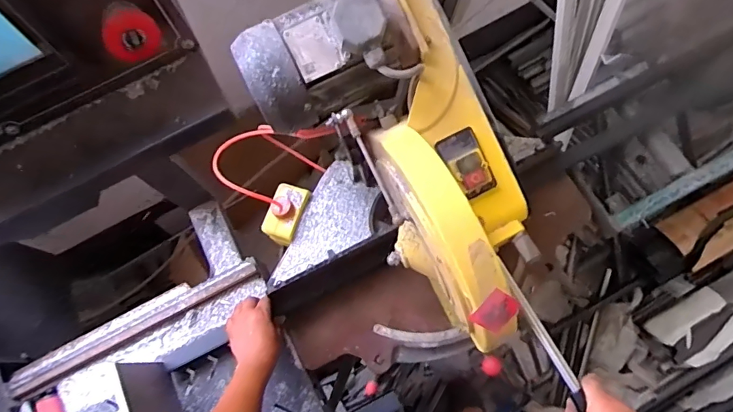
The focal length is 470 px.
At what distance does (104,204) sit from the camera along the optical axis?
1281 millimetres

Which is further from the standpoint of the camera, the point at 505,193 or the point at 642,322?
the point at 642,322

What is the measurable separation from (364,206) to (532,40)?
1.091 m

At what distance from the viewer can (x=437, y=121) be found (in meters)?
0.643

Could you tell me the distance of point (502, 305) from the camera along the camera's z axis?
0.539 metres

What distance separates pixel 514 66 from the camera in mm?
1611

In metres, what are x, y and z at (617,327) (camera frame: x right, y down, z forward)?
(0.730, 0.355, 1.360)

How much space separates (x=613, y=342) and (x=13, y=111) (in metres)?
1.472

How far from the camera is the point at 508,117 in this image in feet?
5.500

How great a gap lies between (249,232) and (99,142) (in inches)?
40.32

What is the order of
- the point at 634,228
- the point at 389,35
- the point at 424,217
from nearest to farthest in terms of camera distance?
the point at 424,217 < the point at 389,35 < the point at 634,228

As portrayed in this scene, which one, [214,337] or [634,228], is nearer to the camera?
[214,337]

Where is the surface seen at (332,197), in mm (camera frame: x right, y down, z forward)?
(-64, -16, 875)

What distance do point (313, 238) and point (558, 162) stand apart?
0.465 meters

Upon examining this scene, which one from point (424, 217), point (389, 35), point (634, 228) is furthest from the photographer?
point (634, 228)

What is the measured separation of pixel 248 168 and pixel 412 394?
0.795m

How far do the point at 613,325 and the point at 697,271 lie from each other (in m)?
0.285

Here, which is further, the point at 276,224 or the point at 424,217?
the point at 276,224

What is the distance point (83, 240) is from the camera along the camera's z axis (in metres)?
1.344

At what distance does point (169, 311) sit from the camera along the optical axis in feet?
2.739

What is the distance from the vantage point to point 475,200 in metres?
0.650

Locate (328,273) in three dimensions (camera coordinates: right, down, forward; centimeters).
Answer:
(-6.3, 11.5, 79.2)

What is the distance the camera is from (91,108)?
420 mm
